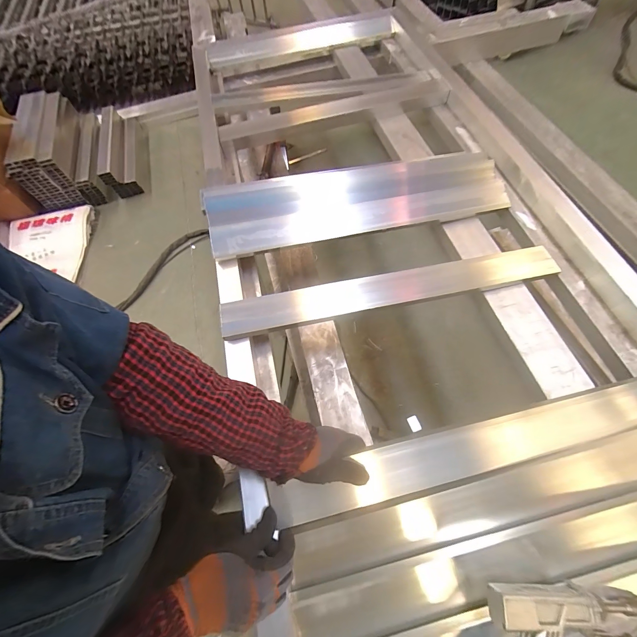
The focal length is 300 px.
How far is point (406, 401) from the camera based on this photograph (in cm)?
136.5

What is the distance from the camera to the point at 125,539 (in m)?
0.268

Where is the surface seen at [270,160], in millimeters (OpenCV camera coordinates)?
(-180, -594, 1142)

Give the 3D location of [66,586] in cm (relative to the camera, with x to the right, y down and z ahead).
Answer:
(-17.0, 18.1, 20.4)

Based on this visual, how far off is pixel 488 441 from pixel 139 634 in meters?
0.519

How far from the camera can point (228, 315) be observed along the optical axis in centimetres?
61.9

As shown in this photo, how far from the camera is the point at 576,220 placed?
731mm

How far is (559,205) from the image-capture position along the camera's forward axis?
2.464ft

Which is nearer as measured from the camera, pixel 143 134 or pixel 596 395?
pixel 596 395

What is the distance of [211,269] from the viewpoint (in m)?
1.766

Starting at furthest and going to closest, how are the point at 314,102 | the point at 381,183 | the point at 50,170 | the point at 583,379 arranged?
the point at 50,170 → the point at 314,102 → the point at 381,183 → the point at 583,379

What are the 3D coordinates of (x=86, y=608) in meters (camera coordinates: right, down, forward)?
(-0.171, 0.213, 0.223)

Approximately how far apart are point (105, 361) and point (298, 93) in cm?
106.8

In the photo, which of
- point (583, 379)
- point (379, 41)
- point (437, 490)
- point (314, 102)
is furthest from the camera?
point (379, 41)

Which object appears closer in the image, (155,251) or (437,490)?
(437,490)

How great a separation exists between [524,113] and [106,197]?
222.7 centimetres

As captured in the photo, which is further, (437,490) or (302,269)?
(302,269)

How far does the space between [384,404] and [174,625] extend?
1131mm

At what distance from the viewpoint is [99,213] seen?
1.891 meters

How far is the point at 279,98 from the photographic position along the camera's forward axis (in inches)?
39.08

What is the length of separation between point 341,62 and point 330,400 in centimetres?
128.8

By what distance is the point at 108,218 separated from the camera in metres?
1.921

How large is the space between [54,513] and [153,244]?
6.808 ft
